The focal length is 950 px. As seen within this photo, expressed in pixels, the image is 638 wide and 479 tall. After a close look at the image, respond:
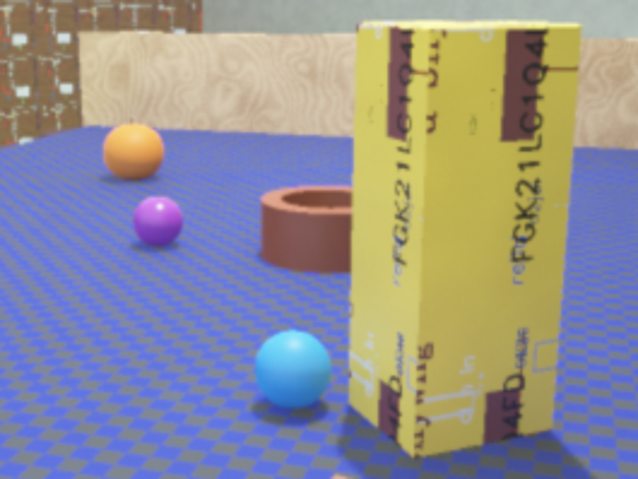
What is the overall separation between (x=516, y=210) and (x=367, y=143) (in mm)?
77

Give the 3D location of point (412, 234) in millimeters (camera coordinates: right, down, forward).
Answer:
(42, -2, 426)

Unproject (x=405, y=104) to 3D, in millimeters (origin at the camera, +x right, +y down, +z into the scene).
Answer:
(38, -60, 421)

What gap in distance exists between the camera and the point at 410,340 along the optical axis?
1.435 feet

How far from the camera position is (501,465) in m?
0.442

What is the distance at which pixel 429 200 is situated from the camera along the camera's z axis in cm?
41.7

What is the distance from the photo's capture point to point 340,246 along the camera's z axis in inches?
28.98

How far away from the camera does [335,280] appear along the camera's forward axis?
0.723 m

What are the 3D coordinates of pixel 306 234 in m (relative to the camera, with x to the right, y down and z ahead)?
(-0.010, -0.004, 0.735)

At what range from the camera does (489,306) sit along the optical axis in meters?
0.444

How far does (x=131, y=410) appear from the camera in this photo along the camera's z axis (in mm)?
491

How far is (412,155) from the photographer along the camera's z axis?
420mm

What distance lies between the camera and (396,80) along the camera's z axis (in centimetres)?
42.7
